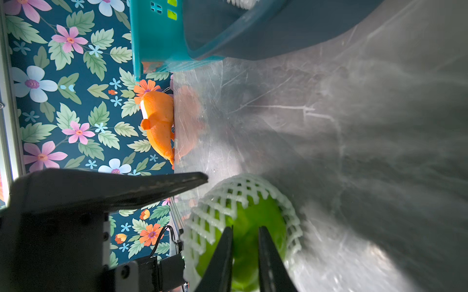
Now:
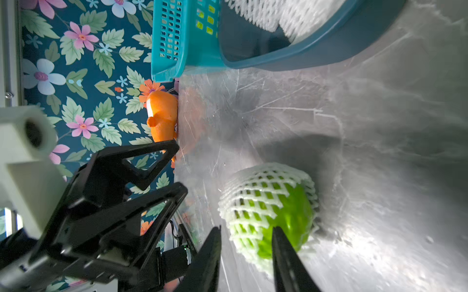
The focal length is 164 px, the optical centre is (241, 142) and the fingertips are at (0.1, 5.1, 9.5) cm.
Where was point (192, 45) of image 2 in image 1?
[149, 35]
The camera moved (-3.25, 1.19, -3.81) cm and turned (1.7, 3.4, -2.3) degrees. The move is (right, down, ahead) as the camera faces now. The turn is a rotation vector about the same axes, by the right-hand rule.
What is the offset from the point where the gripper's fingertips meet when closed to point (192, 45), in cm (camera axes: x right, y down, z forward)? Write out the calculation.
Same point in image 1: (149, 35)
Lens distortion: small
Without the rotation = (149, 35) rotated by (-1.7, -3.4, 2.3) degrees = (142, 34)
Disparity in x = 142 - 192 = -50 px
Pixels from centre = 142 - 241 = -99 px
Depth = (focal length * move right - pixels from centre * move ahead) / disparity = (164 * (-3.25) - (-99) * (-3.81)) / (-50) = (-533 - 377.19) / (-50) = -910.19 / (-50) = 18.2 cm
Right of the camera ~ -5.5 cm
Down from the camera ~ -10.0 cm
Offset = (right, down, depth) - fingertips = (-5.5, -10.0, 18.2) - (0.1, 5.1, 9.5) = (-5.6, -15.1, 8.7) cm
Between the fingers? no
